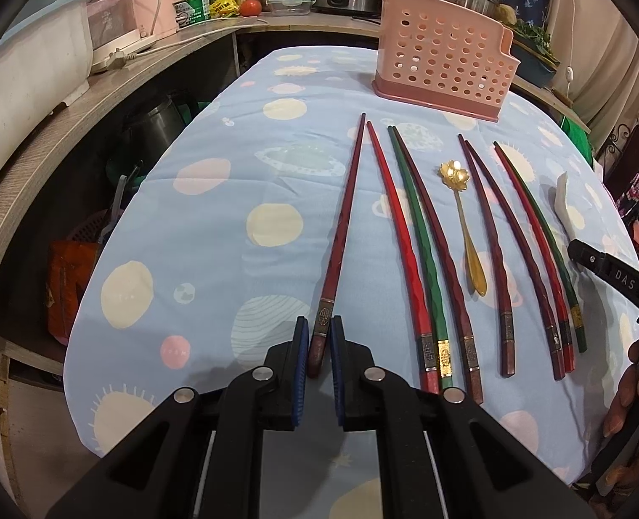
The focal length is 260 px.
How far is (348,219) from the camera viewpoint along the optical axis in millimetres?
161

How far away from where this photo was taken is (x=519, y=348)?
11.8 centimetres

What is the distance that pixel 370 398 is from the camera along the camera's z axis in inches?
2.72

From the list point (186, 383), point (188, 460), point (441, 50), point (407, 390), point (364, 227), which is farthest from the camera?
point (441, 50)

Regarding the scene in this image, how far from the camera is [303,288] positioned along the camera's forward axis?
137 millimetres

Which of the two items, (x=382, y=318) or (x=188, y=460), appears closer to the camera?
(x=188, y=460)

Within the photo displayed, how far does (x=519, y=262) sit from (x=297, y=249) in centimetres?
16.0

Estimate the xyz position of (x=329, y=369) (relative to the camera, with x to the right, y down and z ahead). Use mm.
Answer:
(5, 53, 116)

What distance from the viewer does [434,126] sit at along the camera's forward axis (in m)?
0.23

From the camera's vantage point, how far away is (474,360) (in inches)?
4.50

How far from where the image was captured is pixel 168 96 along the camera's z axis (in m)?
0.40

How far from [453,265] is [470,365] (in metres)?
0.06

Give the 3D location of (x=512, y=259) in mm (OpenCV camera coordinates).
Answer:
(141, 0, 150)

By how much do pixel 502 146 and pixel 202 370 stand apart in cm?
35.1

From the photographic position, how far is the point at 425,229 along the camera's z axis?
15.8 cm

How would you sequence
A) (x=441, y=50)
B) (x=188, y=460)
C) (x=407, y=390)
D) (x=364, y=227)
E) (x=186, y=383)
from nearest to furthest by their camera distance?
(x=188, y=460), (x=407, y=390), (x=186, y=383), (x=364, y=227), (x=441, y=50)

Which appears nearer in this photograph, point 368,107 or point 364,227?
point 364,227

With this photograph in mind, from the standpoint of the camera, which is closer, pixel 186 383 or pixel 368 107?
pixel 186 383

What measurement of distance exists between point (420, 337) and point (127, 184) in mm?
519

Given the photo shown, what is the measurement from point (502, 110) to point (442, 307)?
0.39m

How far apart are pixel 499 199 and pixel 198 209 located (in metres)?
0.24

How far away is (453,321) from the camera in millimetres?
129

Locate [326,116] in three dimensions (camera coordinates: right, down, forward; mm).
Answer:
(7, -140, 226)
